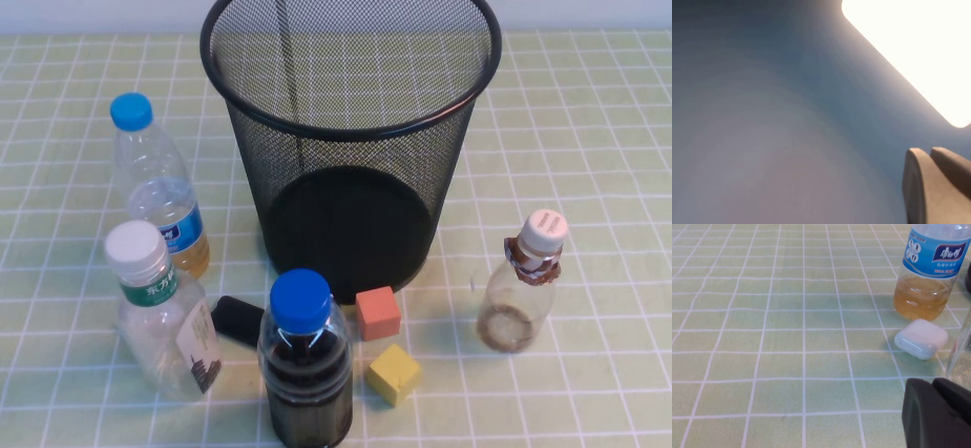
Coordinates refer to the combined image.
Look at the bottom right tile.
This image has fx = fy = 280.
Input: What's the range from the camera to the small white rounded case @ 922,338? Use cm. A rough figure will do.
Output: 30
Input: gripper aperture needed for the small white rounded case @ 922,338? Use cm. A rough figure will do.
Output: 4
